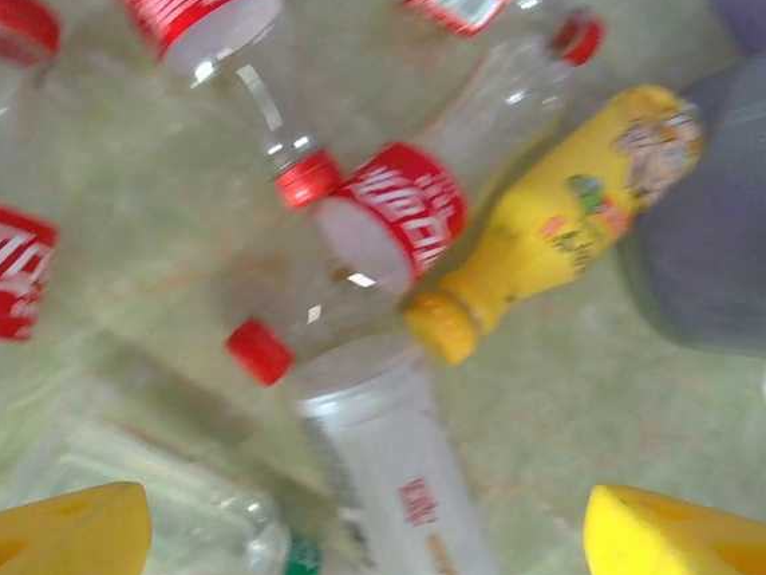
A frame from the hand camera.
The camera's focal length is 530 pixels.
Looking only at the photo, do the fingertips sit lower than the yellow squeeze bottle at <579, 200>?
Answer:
yes
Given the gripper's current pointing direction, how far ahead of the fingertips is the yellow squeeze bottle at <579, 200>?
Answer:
approx. 21.4 cm
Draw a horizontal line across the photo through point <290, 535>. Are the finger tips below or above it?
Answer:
above
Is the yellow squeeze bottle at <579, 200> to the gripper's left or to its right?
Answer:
right
